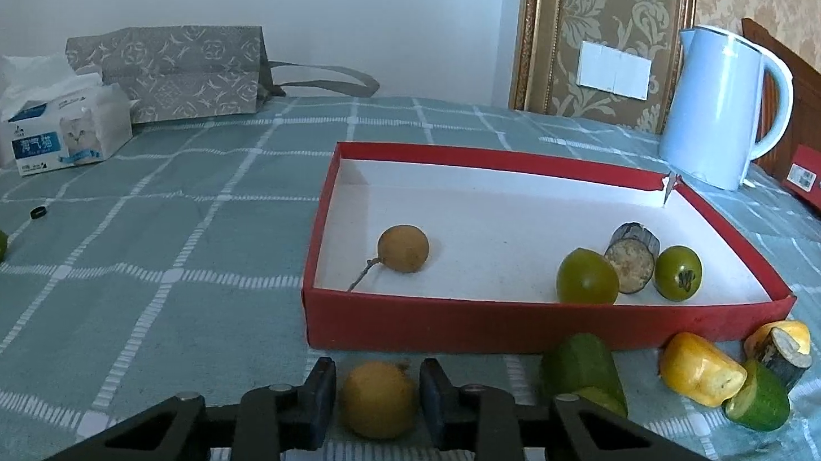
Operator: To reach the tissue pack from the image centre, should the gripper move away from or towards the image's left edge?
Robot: towards
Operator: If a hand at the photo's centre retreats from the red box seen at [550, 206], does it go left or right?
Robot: left
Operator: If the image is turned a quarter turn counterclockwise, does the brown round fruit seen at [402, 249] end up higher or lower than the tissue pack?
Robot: higher
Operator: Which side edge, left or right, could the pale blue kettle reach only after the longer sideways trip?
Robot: left
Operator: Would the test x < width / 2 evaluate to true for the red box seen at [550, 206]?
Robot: no
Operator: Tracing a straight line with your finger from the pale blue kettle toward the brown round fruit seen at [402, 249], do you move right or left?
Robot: left
